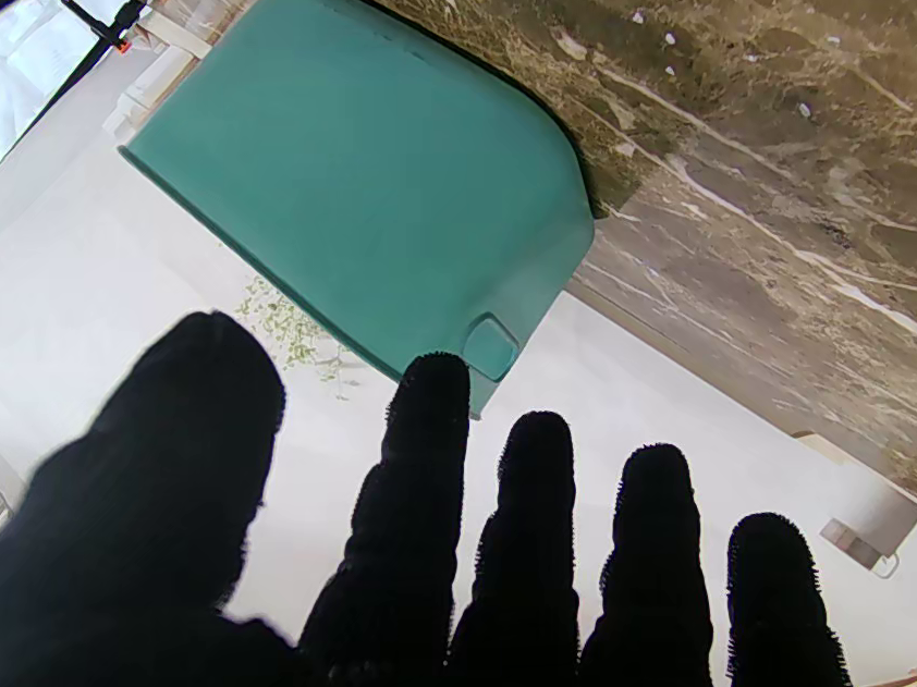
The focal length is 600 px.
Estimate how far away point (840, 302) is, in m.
0.27
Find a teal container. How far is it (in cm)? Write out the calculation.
Pixel: (373, 168)
Endpoints: (289, 296), (477, 66)
Span in pixels = √((477 - 289)² + (296 - 66)²) = 297 px
Physical span ≈ 14.2 cm
Depth = focal length × physical span / span in pixels = 600 × 14.2 / 297 = 28.7 cm
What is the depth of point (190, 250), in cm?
79.0
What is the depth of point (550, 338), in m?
0.65
